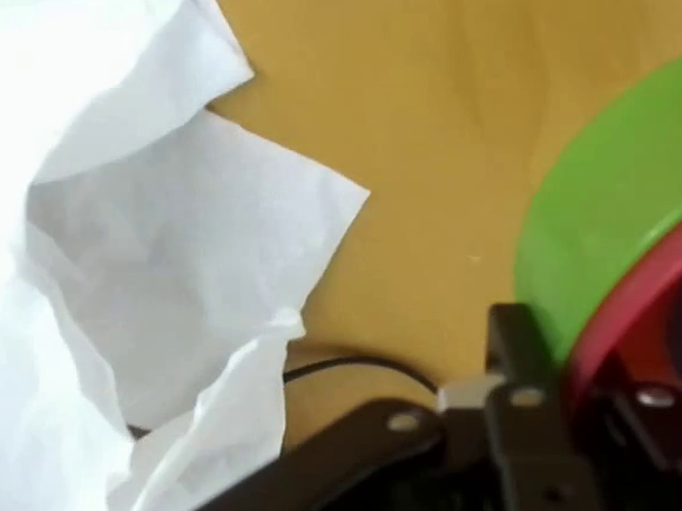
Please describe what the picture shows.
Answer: The picture shows crumpled white paper-like material on an orange-brown surface, with green and red rounded objects at the right, a thin dark cable, and dark gripper parts along the bottom edge.
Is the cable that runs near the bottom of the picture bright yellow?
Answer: No, the cable is dark in colour.
Measure the spot at pixel (x=40, y=193) to the bowl at (x=676, y=150), straight line. Give it in mm. Use a full sentence.
Answer: The distance of the spot at pixel (x=40, y=193) from the bowl at (x=676, y=150) is about 171 millimeters.
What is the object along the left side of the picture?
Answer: It is a crumpled piece of thin white material that resembles paper.
Work out how far the spot at pixel (x=263, y=452) is from the spot at pixel (x=248, y=268). Give it in mm. Use a full sentence.
Answer: The 3D distance between the spot at pixel (x=263, y=452) and the spot at pixel (x=248, y=268) comes to 64 millimeters.
